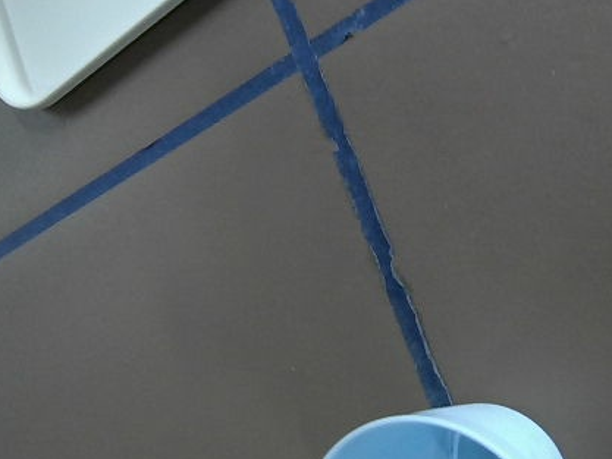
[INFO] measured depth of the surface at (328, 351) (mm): 296
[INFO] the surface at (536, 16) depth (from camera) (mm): 260
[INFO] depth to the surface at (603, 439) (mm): 241
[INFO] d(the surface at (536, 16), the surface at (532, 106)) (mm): 35
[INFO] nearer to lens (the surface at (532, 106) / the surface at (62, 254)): surface at (532, 106)
